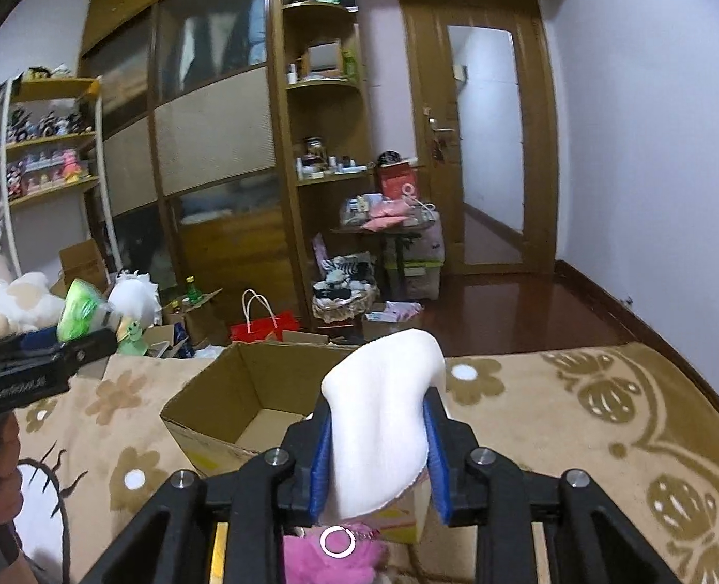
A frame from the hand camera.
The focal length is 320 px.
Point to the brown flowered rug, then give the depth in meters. column 562, row 438, 0.27 m
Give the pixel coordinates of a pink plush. column 339, row 562
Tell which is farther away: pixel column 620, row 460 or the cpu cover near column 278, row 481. Not found.
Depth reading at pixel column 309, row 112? Approximately 1.36 m.
